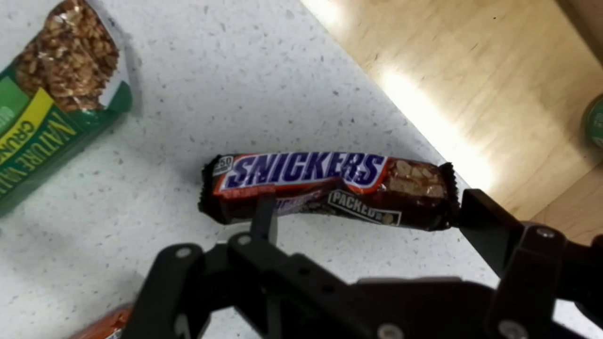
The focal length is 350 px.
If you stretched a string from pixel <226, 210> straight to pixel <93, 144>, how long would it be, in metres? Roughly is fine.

0.08

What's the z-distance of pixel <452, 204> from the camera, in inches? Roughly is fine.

6

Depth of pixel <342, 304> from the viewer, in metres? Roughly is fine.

0.08

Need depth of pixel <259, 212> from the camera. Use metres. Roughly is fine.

0.14

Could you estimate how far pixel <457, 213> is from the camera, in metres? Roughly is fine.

0.16

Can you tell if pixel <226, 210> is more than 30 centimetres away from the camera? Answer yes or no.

no

